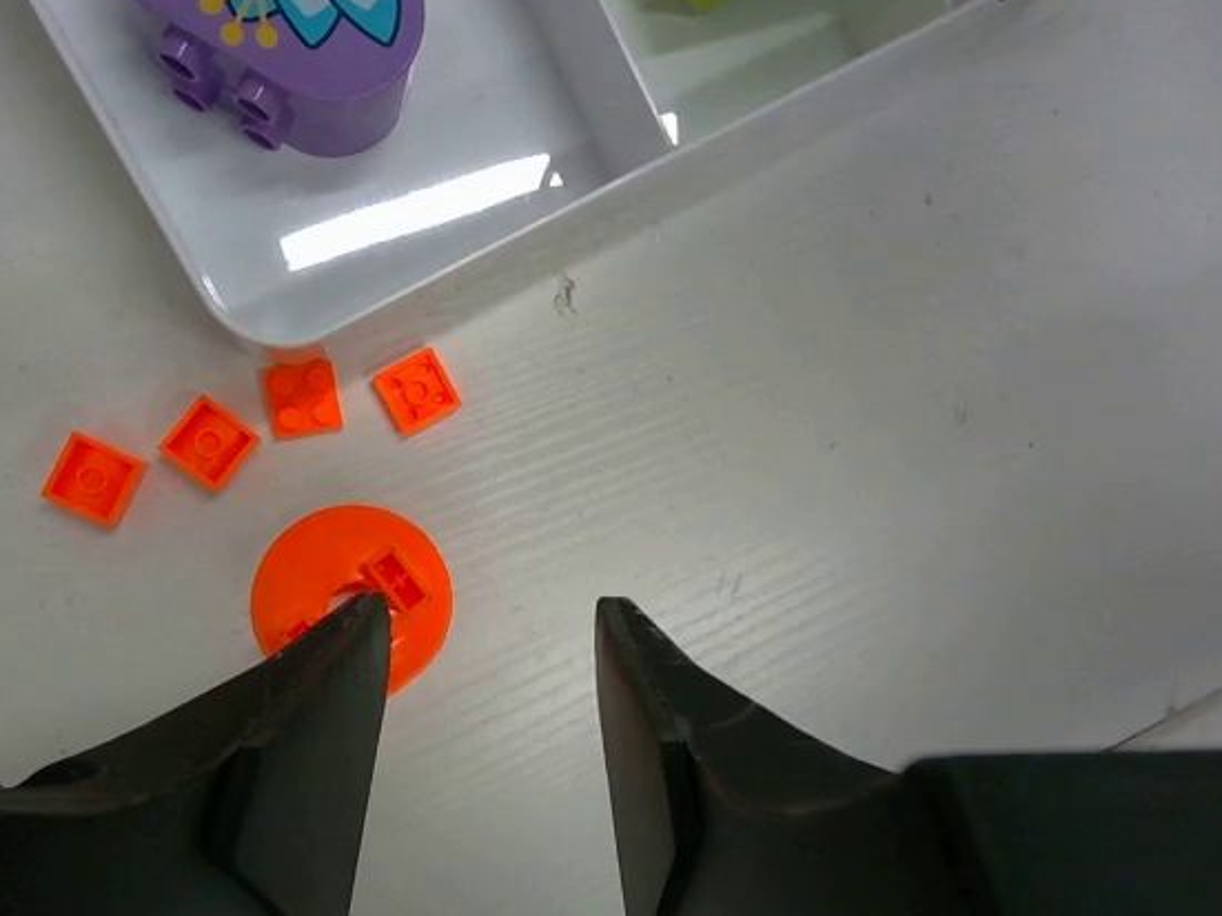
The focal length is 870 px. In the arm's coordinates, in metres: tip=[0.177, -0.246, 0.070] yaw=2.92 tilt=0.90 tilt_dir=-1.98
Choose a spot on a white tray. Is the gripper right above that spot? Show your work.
White tray: pixel (555, 85)
Where the gripper would land: (453, 584)
Error right in the image ≈ 0.026 m
Error up in the image ≈ 0.122 m
Image right, in the arm's axes = (cos(yaw), sin(yaw)) = (cos(2.92), sin(2.92)) = (-0.976, 0.220)
Image up, in the arm's axes = (-sin(yaw), cos(yaw)) = (-0.220, -0.976)
Move = error right · image right + error up · image up = 0.026 · (-0.976, 0.220) + 0.122 · (-0.220, -0.976) = (-0.052, -0.113) m
New position = tip + move = (0.177, -0.246) + (-0.052, -0.113) = (0.125, -0.359) m
Length of the move = √((-0.052)² + (-0.113)²) = 0.124 m
Lined up (within 0.02 m)? 0.124 ≥ 0.02, so no
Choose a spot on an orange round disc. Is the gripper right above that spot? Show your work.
Orange round disc: pixel (347, 551)
Where the gripper would land: (453, 584)
Error right in the image ≈ -0.025 m
Error up in the image ≈ 0.009 m
Image right, in the arm's axes = (cos(yaw), sin(yaw)) = (cos(2.92), sin(2.92)) = (-0.976, 0.220)
Image up, in the arm's axes = (-sin(yaw), cos(yaw)) = (-0.220, -0.976)
Move = error right · image right + error up · image up = -0.025 · (-0.976, 0.220) + 0.009 · (-0.220, -0.976) = (0.022, -0.014) m
New position = tip + move = (0.177, -0.246) + (0.022, -0.014) = (0.199, -0.260) m
Length of the move = √(0.022² + (-0.014)²) = 0.026 m
Lined up (within 0.02 m)? 0.026 ≥ 0.02, so no
